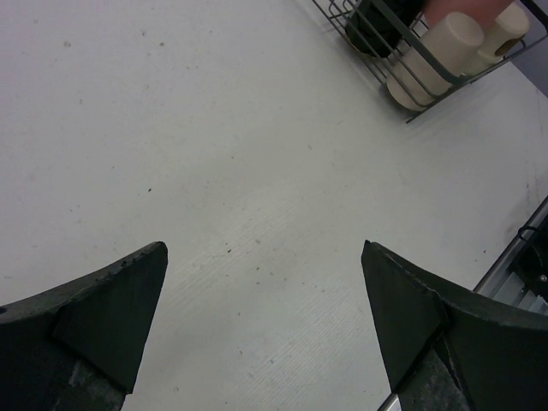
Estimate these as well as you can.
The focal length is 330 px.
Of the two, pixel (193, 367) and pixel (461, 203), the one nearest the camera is pixel (193, 367).
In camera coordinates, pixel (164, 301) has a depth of 32.2 cm.
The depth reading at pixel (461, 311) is 8.1 cm.
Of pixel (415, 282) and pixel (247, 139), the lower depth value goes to pixel (415, 282).
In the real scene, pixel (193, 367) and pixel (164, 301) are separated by 6.7 cm, point to point.
